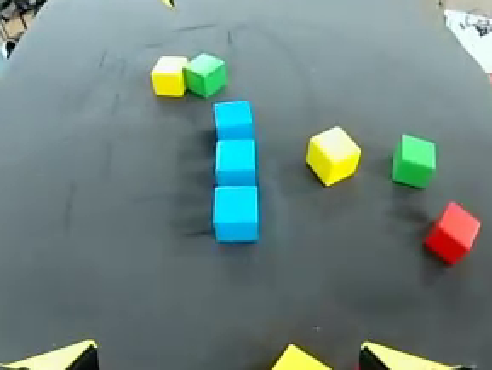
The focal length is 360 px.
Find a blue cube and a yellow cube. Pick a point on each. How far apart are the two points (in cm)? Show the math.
Blue cube: pixel (235, 217), depth: about 24.3 cm
Yellow cube: pixel (334, 157), depth: about 26.2 cm
Gap across the image: about 8.8 cm
Depth gap = 26.2 - 24.3 = 1.9 cm
Distance = sqrt(gap across the image^2 + depth gap^2) = sqrt(8.8^2 + 1.9^2) = 9.0 cm
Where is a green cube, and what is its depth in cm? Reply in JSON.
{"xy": [417, 154], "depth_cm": 26.0}
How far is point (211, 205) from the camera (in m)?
0.28
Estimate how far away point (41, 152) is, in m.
0.33
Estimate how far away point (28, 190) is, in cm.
30.7
